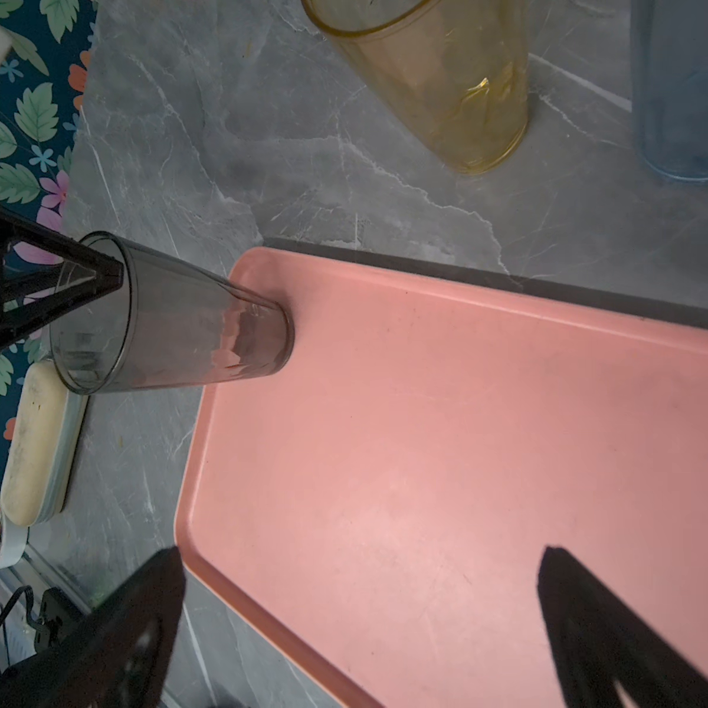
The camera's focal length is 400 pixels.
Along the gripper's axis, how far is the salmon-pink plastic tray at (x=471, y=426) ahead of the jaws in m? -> 0.137 m from the fingertips.
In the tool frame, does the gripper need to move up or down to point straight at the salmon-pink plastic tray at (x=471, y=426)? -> The gripper should go down.
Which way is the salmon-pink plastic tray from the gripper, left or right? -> Easy: right.
